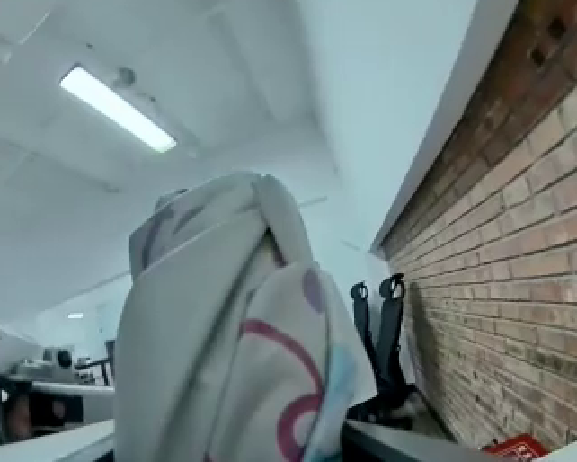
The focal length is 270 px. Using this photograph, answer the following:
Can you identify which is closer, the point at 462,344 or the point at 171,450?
the point at 171,450

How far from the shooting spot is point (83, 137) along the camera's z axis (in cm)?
217.9

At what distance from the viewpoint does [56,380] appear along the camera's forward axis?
0.487ft

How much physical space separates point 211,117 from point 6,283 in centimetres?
382.1

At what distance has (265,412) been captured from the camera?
0.236 ft

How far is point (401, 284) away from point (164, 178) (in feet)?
9.532

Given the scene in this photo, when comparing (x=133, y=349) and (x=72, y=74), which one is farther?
(x=72, y=74)

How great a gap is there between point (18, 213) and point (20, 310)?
4.879 feet

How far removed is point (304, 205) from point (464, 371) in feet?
7.003

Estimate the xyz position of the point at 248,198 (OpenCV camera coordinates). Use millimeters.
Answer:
(-15, -13, 103)

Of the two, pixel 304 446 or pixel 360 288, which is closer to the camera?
pixel 304 446

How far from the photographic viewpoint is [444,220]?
1.066 metres

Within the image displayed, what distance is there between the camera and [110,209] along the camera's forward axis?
10.385 feet

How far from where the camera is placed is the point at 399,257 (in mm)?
2000

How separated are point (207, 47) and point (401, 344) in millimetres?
2978

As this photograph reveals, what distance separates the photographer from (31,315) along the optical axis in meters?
2.744

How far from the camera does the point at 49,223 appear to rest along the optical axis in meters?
3.009

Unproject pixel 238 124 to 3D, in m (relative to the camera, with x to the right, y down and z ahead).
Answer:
(-0.547, -1.224, 3.041)

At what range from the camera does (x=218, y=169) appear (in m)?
3.142

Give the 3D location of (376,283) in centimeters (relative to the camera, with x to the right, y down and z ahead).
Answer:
(84.6, 47.7, 252.5)

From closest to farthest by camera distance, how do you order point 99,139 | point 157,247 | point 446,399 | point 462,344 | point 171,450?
point 171,450, point 157,247, point 462,344, point 446,399, point 99,139

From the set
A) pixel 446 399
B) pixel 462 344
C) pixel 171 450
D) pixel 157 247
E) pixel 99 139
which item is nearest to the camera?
pixel 171 450

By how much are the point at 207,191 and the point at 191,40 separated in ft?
7.894
